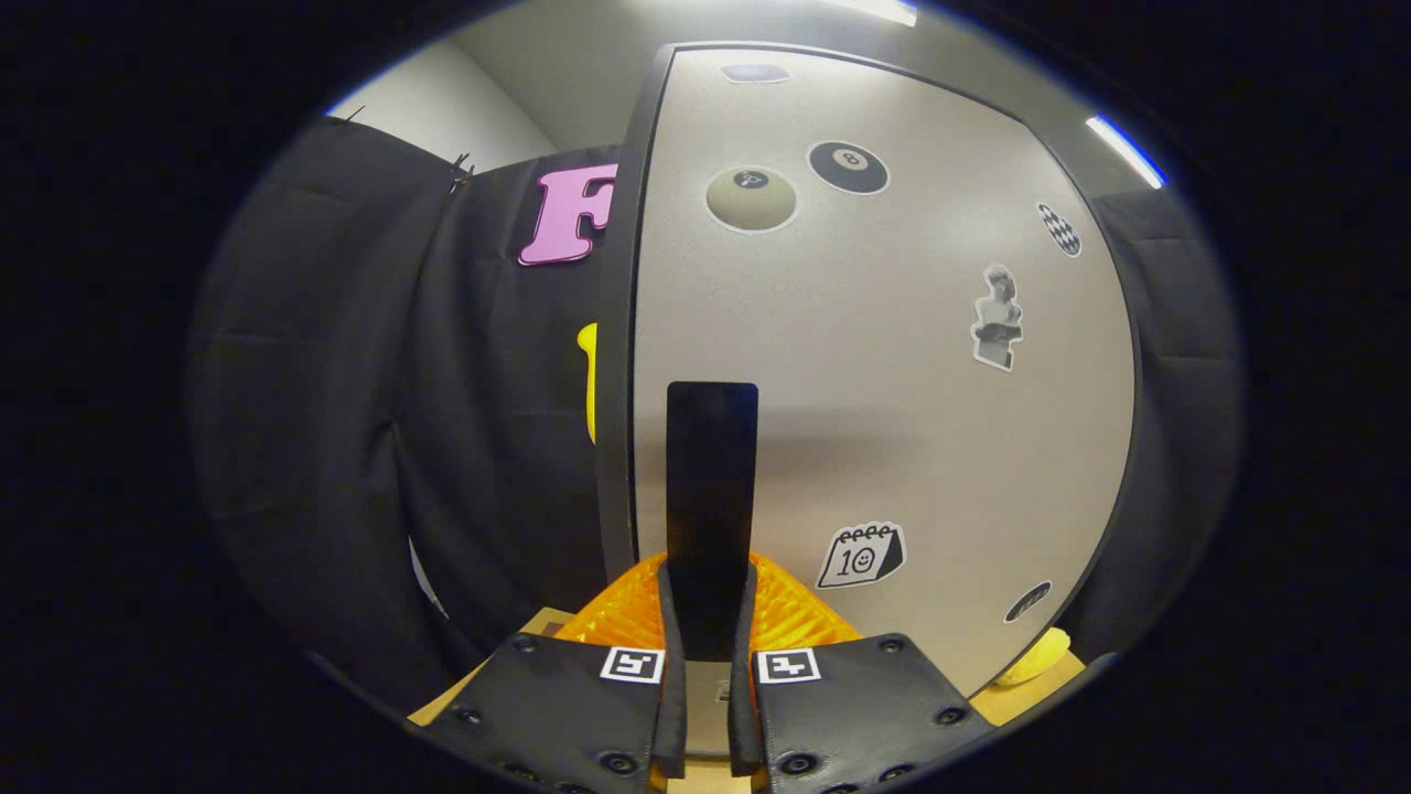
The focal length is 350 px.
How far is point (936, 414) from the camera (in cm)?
13.9
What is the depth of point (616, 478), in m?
0.149
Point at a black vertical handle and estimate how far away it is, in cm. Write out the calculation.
Location: (712, 409)
Opposite edges: (667, 520), (750, 522)
Size in the image = sqrt((750 - 667)^2 + (522 - 520)^2) = 83 px
Real size: about 2.9 cm
Depth = focal length * real size / size in the image = 350 * 2.9 / 83 = 12.2 cm
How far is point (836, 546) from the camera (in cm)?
14.6
